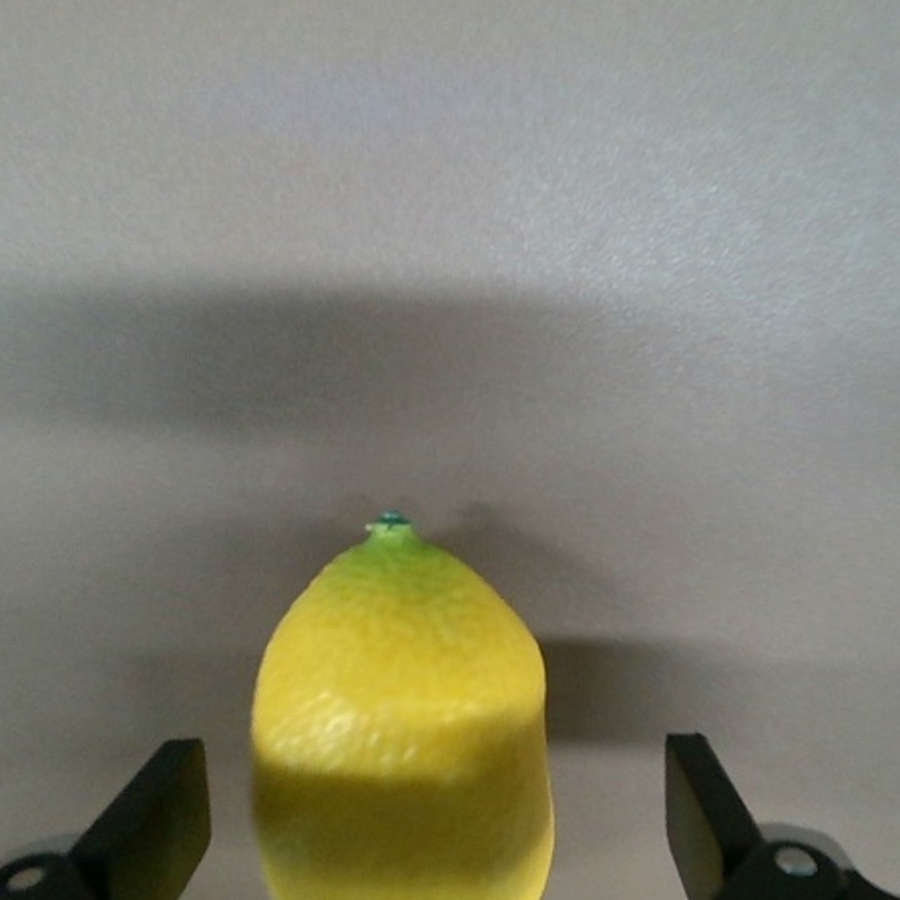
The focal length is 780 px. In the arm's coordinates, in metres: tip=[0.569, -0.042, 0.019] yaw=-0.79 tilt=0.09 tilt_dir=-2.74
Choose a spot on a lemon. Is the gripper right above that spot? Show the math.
Lemon: pixel (398, 722)
Going straight down, the gripper lands at: (437, 746)
Gap right in the picture ≈ -0.003 m
Gap up in the picture ≈ 0.027 m
Picture right, in the arm's axes = (cos(yaw), sin(yaw)) = (cos(-0.79), sin(-0.79)) = (0.704, -0.710)
Picture up, in the arm's axes = (-sin(yaw), cos(yaw)) = (0.710, 0.704)
Move = gap right × picture right + gap up × picture up = -0.003 × (0.704, -0.710) + 0.027 × (0.710, 0.704) = (0.017, 0.021) m
Target = tip + move = (0.569, -0.042) + (0.017, 0.021) = (0.586, -0.021) m
Distance to move = √(0.017² + 0.021²) = 0.027 m
Lined up (within 0.02 m)? 0.027 ≥ 0.02, so no
